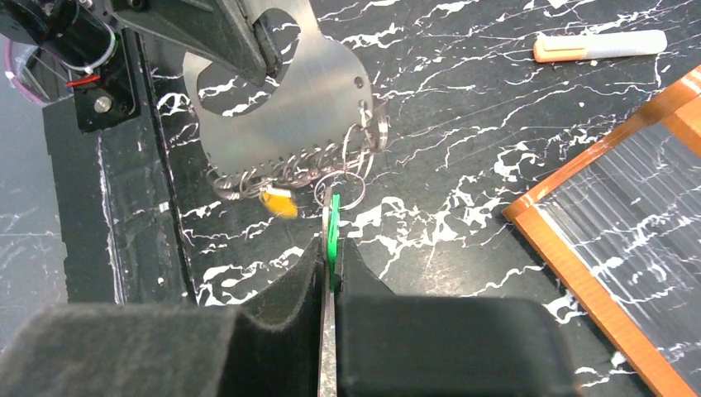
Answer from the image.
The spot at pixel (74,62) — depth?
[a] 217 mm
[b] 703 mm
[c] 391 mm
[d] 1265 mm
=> [c]
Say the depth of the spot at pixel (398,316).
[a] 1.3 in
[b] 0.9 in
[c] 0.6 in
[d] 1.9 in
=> [a]
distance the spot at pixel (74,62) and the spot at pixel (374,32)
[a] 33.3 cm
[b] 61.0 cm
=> [a]
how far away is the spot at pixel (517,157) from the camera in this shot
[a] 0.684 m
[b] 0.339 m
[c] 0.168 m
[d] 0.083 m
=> [b]
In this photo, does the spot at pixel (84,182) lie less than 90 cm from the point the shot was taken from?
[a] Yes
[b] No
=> [a]
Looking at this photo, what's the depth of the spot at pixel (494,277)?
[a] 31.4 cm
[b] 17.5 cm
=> [a]
